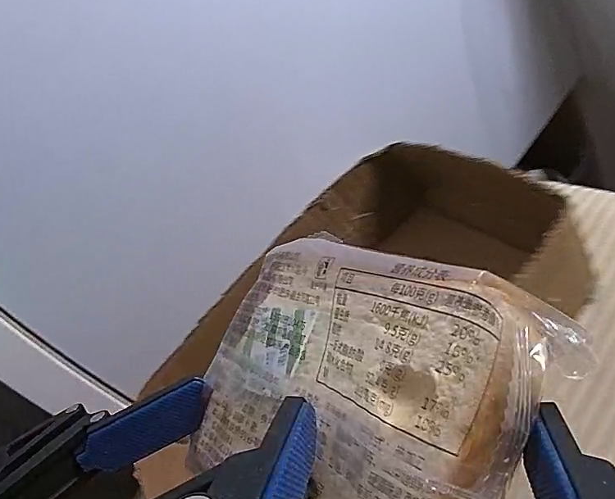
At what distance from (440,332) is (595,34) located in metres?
0.546

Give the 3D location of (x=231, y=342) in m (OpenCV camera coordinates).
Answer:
(-0.026, 0.031, 0.169)

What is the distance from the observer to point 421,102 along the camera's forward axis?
44.6 cm

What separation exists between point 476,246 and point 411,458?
0.222 metres

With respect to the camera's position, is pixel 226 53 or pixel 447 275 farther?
pixel 226 53

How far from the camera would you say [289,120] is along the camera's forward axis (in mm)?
387

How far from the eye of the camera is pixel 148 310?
36.2cm

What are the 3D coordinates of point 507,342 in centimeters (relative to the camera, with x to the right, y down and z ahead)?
(4.1, 1.9, 9.6)

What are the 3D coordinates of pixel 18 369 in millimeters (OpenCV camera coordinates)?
(-207, 77, 306)

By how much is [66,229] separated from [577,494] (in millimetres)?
331

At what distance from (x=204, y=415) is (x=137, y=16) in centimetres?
26.8

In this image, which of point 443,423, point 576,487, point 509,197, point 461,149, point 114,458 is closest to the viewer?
point 576,487

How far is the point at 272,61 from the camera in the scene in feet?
1.207

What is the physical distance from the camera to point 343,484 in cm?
10.8

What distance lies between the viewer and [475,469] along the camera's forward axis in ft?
0.296

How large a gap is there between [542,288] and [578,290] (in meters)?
0.037

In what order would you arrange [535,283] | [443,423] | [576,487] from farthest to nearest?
[535,283] > [443,423] > [576,487]

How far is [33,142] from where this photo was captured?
29.3cm

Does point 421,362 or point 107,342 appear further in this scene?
point 107,342

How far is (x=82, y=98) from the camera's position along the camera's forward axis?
11.95 inches

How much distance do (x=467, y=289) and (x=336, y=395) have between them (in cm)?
4.0

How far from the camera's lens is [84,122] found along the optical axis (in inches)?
12.15

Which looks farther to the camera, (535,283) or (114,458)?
(535,283)
